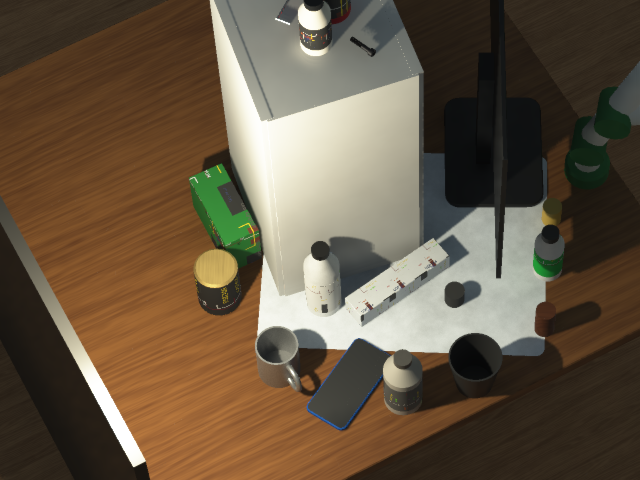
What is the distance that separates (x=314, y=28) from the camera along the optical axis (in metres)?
3.74

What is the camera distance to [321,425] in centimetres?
413.3

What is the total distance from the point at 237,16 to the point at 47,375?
800mm

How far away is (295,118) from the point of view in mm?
3773

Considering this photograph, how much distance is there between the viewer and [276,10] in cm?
385.2

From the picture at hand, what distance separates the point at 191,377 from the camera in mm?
4185

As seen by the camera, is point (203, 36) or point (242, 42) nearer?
point (242, 42)

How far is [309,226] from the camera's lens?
407.2 centimetres

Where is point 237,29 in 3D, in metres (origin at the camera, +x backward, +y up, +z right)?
(-3.837, 0.323, -0.127)

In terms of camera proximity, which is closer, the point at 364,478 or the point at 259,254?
the point at 259,254

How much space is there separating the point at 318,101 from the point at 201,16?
2.684 ft

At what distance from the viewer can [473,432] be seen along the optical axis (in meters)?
4.80

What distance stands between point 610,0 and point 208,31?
1118 millimetres

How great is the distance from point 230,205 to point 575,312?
61.0cm

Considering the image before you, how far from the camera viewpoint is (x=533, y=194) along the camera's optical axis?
431.9cm

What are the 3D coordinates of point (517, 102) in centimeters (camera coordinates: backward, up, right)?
(-441.0, 24.3, 34.8)

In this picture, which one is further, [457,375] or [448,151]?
[448,151]
